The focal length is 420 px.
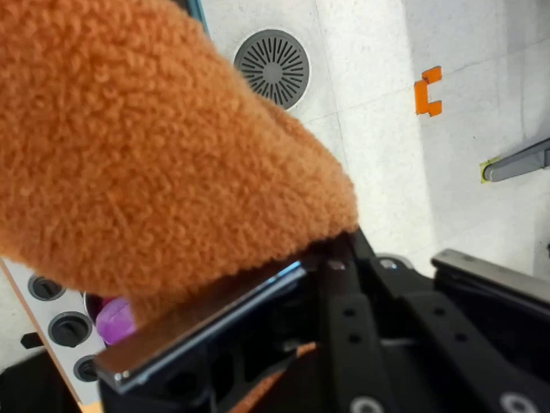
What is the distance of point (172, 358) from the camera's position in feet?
0.288

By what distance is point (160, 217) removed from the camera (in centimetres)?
11.0

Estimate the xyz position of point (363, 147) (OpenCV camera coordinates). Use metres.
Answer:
(0.296, -0.197, 1.406)

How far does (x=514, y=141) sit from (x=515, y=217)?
13.55 inches

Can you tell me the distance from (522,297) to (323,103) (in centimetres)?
125.3

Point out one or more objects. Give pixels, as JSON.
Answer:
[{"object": "towel", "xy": [127, 144]}]

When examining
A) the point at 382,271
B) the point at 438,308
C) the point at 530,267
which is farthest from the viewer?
the point at 530,267

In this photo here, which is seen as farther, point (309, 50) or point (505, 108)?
point (505, 108)

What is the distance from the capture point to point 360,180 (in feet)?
4.744

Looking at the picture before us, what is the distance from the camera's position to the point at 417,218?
62.55 inches

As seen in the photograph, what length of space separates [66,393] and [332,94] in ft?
3.625

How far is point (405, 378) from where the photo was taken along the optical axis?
0.278ft

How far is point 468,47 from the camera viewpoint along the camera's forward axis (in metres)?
1.405

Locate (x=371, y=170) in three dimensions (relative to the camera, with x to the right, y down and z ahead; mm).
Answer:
(332, -125, 1446)

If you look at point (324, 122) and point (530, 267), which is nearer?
point (324, 122)

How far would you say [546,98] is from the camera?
1.594 meters

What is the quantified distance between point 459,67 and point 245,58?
2.437ft

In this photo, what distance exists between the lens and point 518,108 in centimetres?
156.5
